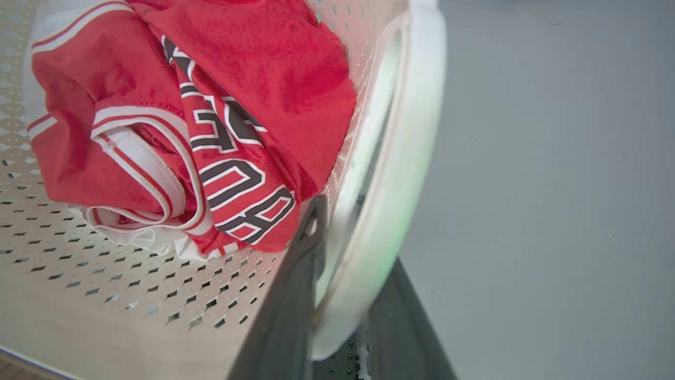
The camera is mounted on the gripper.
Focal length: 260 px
Along the camera's viewing axis, the spot at (522, 34) is 37.8 centimeters out.
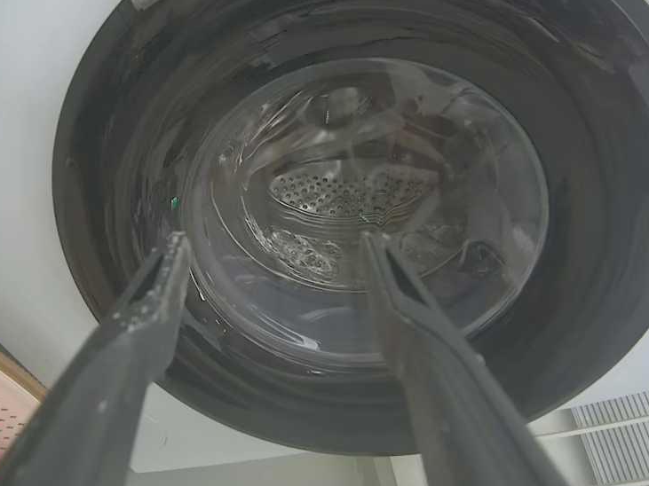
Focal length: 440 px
Along the camera's viewing axis, the spot at (517, 17) is 26.3 centimeters out.
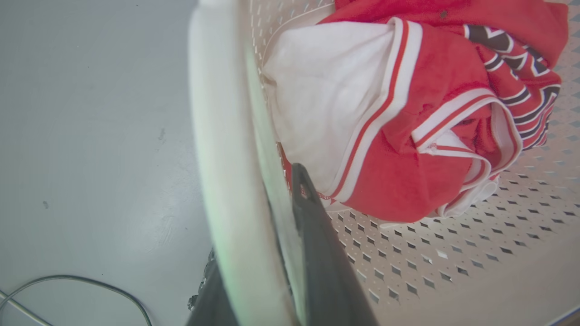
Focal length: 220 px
Along the camera's viewing axis, the spot at (87, 45) is 33.7 centimeters out.
